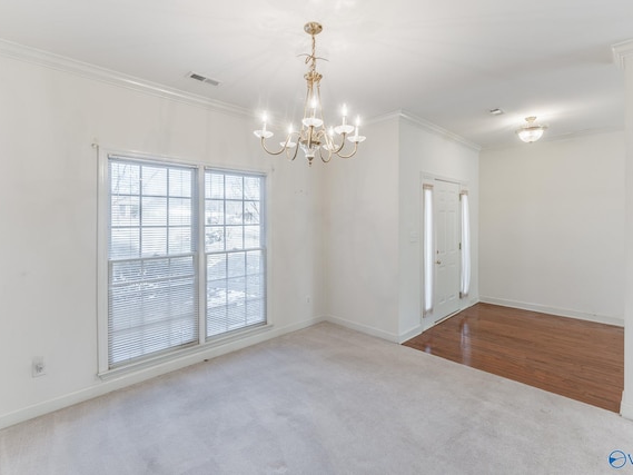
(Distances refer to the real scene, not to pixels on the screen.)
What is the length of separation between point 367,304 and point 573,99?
339 cm

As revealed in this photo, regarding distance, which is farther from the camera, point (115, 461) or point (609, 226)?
point (609, 226)

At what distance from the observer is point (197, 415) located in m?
2.66

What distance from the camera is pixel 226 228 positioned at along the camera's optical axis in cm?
390

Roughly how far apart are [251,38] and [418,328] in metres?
3.89

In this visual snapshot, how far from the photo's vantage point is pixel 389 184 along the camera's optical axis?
4.22m

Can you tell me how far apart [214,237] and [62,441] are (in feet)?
6.95

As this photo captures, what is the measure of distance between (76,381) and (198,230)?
1.70 m

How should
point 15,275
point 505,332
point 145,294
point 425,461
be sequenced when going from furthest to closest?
point 505,332
point 145,294
point 15,275
point 425,461

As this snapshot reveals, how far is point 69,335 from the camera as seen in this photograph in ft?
9.36

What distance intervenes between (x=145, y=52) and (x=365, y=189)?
2.87 metres

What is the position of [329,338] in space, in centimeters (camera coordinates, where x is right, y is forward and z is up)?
(18, 434, -133)

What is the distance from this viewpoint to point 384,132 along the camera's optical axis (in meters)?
4.27

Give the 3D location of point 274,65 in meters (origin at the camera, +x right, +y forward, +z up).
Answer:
(-0.36, 2.86, 1.49)

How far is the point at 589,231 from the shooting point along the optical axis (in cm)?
503

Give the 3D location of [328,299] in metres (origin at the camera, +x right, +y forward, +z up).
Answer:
(0.19, 5.03, -0.95)

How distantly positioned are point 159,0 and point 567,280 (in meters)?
6.30

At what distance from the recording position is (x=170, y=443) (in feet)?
7.67

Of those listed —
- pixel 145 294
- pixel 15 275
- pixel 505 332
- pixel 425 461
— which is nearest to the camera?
pixel 425 461

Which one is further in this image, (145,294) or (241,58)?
(145,294)

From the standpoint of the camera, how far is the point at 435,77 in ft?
10.2

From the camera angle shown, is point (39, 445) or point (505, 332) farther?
point (505, 332)

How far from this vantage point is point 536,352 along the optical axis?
12.7 ft
